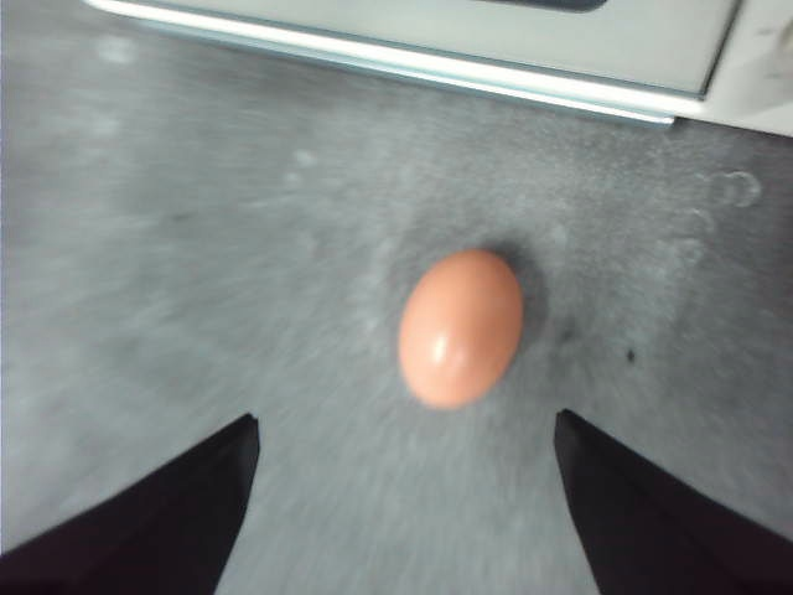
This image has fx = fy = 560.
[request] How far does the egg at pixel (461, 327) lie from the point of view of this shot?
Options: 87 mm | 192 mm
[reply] 192 mm
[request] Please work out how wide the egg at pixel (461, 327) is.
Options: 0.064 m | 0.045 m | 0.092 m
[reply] 0.045 m
